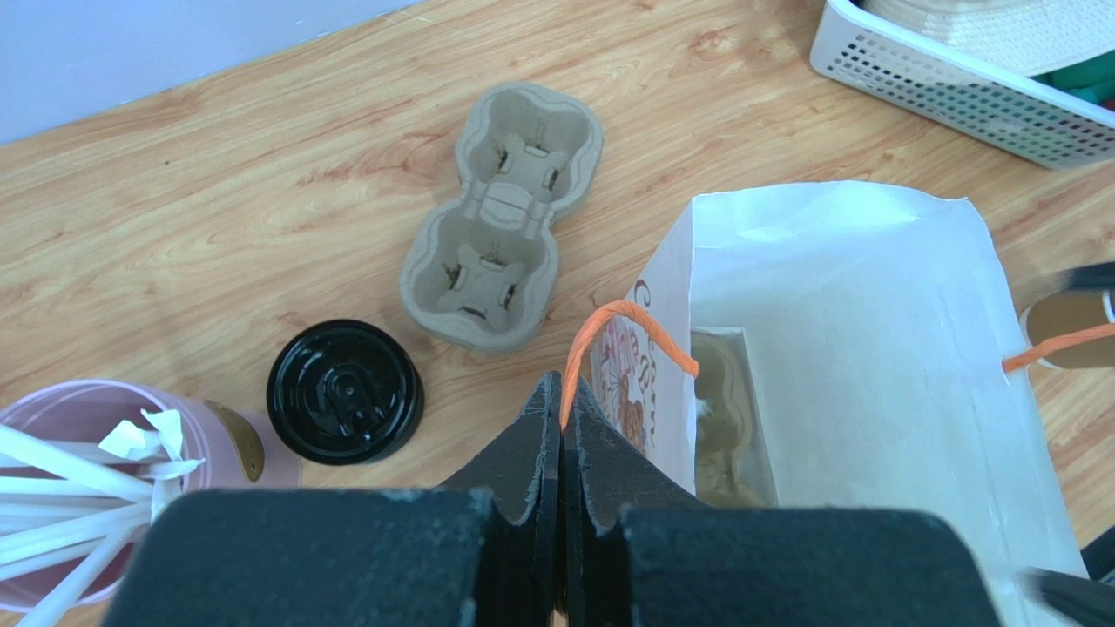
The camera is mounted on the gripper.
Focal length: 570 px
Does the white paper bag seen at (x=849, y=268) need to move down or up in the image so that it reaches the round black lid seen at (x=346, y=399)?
down
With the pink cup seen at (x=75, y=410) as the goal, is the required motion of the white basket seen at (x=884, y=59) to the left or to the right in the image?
left
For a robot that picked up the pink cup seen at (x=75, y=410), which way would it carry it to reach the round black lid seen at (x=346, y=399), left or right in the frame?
right
